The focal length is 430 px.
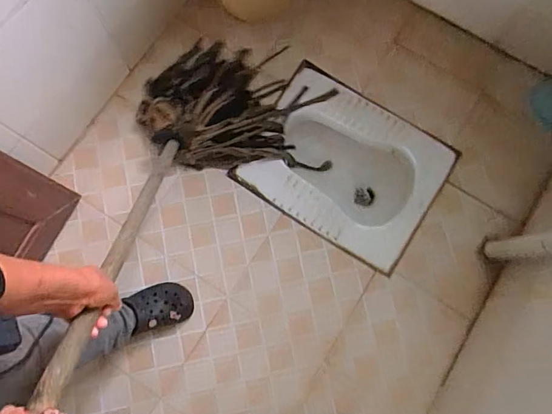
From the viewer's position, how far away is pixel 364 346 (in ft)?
3.51

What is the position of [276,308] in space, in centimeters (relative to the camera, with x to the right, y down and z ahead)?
(0.2, 26.2, 110.4)

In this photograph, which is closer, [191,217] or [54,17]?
[54,17]

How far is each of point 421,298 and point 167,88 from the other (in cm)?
87.0

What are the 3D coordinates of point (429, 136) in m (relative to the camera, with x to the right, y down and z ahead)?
(0.427, -0.195, 1.185)

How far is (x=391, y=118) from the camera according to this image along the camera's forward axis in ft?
3.93

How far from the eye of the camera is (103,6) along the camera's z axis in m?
1.04

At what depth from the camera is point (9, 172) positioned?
0.83m

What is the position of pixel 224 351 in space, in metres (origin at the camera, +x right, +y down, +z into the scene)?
(-0.130, 0.366, 1.083)

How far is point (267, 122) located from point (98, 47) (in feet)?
1.55

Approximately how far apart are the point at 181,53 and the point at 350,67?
0.49 m

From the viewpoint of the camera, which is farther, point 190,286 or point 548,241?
point 190,286

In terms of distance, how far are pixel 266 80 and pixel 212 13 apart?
23.9 cm

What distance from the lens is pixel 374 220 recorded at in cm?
128.6

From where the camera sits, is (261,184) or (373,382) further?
(261,184)

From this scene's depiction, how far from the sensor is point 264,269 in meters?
1.12

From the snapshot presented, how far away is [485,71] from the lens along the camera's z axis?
3.928 feet

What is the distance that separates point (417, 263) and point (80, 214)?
35.47 inches

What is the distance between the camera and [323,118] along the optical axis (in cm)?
120.5

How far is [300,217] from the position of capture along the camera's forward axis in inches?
45.74

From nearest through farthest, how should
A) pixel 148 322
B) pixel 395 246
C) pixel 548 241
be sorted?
pixel 548 241 → pixel 148 322 → pixel 395 246

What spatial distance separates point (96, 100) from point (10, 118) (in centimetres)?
28.9

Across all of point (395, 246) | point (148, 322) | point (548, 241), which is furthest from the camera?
point (395, 246)
